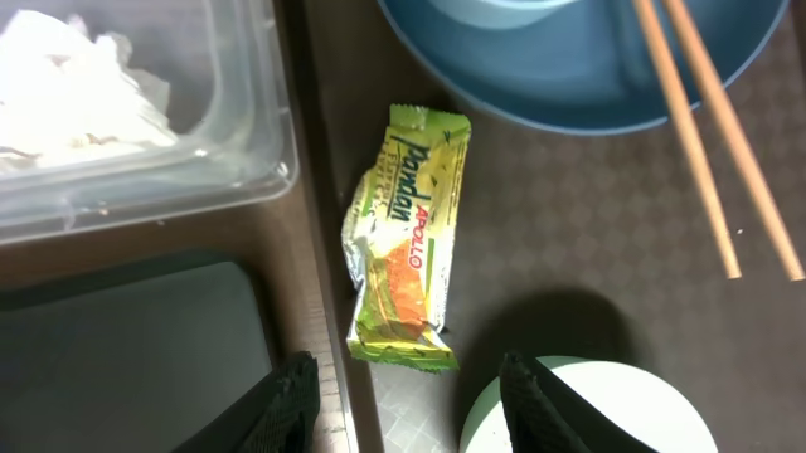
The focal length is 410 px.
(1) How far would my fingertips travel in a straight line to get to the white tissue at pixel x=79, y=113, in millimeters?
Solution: Approximately 180 millimeters.
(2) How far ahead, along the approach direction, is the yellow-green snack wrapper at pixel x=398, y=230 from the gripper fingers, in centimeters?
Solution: The yellow-green snack wrapper at pixel x=398, y=230 is 11.9 centimeters ahead.
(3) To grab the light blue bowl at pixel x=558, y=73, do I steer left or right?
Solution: The light blue bowl at pixel x=558, y=73? right.
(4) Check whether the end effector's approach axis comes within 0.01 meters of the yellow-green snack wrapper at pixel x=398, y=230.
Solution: nope
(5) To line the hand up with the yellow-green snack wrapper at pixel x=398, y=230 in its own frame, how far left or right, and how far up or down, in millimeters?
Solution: The alignment correction needed for the yellow-green snack wrapper at pixel x=398, y=230 in the end effector's frame is 3 millimeters to the left and 23 millimeters down.
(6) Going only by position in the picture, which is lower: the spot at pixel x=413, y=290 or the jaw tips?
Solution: The jaw tips are lower in the picture.
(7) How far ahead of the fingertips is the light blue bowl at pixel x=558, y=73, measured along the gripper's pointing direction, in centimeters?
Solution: Looks like 16.4 centimeters.
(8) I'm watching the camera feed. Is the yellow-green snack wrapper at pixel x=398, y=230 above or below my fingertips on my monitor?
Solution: The yellow-green snack wrapper at pixel x=398, y=230 appears above the fingertips in the image.
